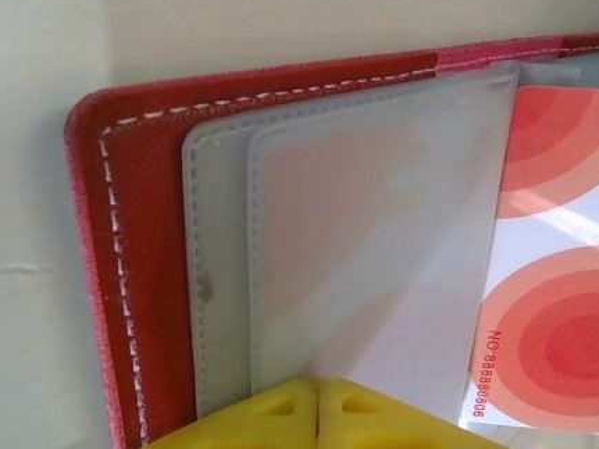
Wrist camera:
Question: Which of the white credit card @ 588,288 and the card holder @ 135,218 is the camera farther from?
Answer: The white credit card

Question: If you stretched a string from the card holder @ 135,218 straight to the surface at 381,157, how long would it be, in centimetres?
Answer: Around 3.8 centimetres

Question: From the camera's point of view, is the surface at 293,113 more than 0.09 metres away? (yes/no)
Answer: No

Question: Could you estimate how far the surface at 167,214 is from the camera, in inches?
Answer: Around 2.5 inches

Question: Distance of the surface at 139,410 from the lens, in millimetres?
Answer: Around 74 millimetres

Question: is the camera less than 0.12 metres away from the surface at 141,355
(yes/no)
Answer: Yes

